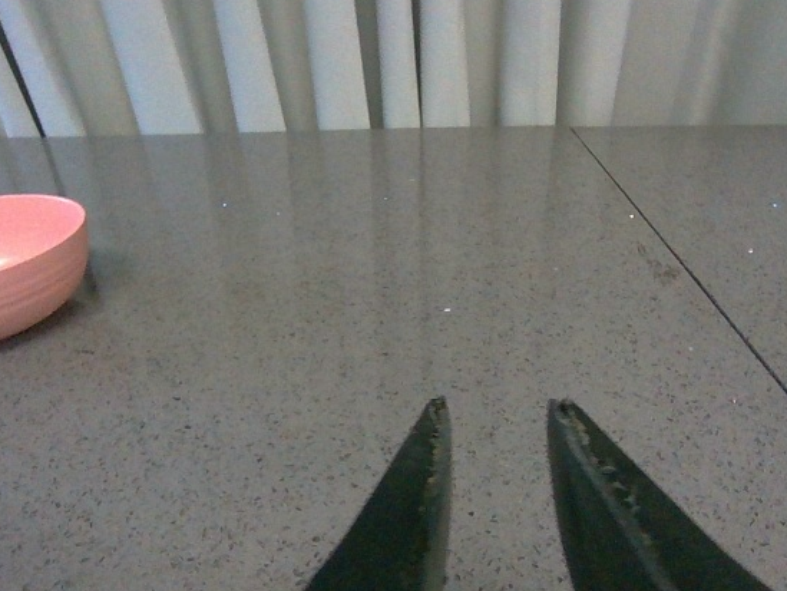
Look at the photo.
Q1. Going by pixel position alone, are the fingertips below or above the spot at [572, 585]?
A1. above

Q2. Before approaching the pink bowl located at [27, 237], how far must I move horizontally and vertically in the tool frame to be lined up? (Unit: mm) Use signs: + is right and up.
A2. -284, -95

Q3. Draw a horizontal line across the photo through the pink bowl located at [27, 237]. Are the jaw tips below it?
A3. yes

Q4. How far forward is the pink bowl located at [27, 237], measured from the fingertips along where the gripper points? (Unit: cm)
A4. 27.1

